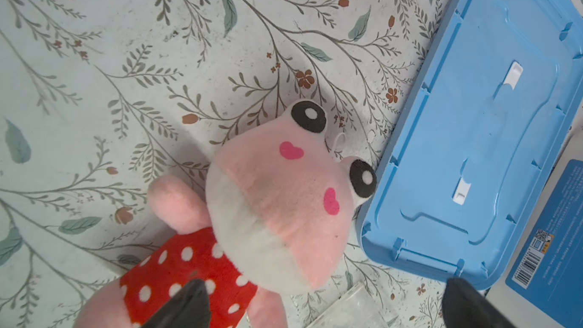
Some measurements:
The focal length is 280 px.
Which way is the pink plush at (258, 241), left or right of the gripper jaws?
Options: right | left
left
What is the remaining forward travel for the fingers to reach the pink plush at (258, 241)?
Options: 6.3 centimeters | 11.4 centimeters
6.3 centimeters
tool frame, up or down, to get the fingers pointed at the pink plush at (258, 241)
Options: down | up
down
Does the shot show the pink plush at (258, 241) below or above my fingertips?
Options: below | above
above
